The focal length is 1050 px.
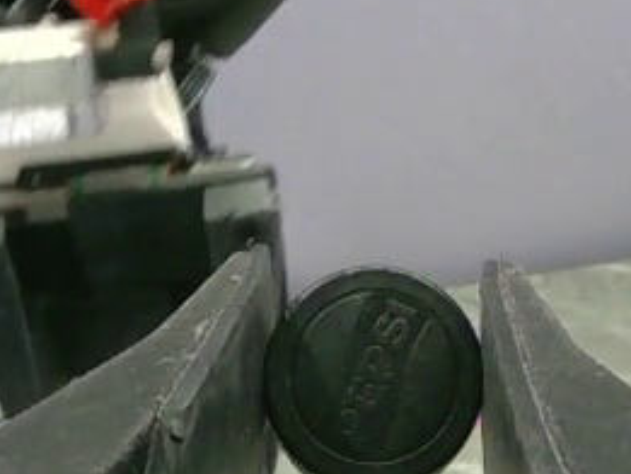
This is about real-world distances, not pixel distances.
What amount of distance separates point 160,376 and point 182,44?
0.277 meters

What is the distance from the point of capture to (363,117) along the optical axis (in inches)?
31.55

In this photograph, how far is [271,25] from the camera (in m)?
0.745

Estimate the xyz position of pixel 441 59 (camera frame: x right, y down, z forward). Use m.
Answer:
(0.095, -0.134, 0.778)

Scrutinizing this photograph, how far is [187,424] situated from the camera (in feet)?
0.304

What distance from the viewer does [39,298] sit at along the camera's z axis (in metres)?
0.340

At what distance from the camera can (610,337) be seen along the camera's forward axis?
82.3 cm

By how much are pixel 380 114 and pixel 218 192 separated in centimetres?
50.4

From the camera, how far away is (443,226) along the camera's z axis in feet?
2.865

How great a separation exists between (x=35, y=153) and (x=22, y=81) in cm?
5.4

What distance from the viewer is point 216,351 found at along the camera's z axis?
10.1cm

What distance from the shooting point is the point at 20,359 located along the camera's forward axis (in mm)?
325

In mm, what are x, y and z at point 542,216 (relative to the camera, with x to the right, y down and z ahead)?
(194, -18, 879)

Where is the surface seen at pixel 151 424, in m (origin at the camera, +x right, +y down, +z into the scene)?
(-0.013, 0.015, 0.089)

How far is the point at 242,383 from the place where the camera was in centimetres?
10.8
